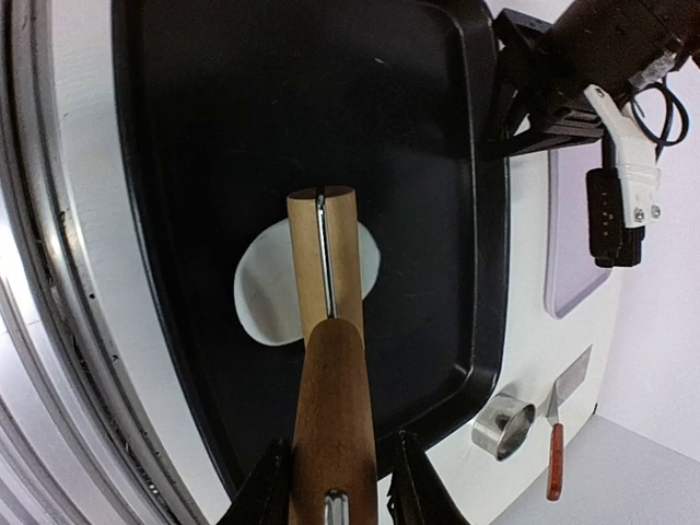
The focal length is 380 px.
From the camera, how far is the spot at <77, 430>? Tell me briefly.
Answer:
Roughly 141 millimetres from the viewpoint.
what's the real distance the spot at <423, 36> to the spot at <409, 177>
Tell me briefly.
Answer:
Straight line: 99 millimetres.
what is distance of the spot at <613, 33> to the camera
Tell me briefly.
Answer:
It's about 124 millimetres away.
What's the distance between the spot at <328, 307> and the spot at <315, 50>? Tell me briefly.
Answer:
roughly 135 millimetres
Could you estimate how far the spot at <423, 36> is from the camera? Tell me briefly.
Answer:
Maybe 216 millimetres.
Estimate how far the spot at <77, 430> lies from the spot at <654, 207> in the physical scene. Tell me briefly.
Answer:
The distance is about 320 millimetres.
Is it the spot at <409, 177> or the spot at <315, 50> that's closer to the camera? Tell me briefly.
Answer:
The spot at <315, 50> sits closer.
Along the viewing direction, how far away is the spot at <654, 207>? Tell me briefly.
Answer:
The spot at <654, 207> sits about 154 millimetres away.
